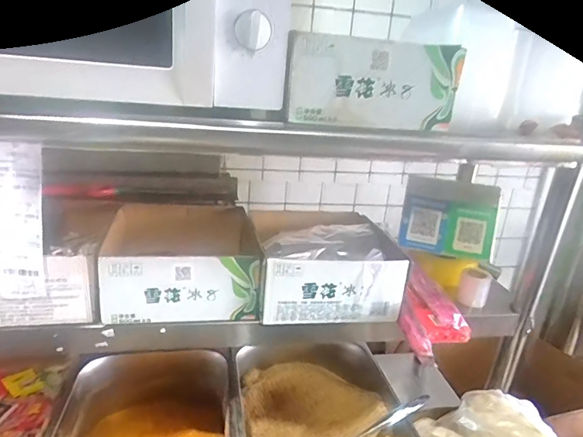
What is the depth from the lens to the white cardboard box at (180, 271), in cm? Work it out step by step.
Edge pixels: (97, 263), (261, 263)
Physical size across the view ≈ 25.4 cm
Size in the image = 261 - 97 = 164 px
Focal length ≈ 430 px
Distance from the camera = focal length · physical size / size in the image = 430 · 25.4 / 164 = 66.6 cm
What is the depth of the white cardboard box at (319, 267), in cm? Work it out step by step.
Edge pixels: (264, 267), (409, 267)
Physical size across the view ≈ 23.6 cm
Size in the image = 409 - 264 = 145 px
Distance from the camera = focal length · physical size / size in the image = 430 · 23.6 / 145 = 70.0 cm
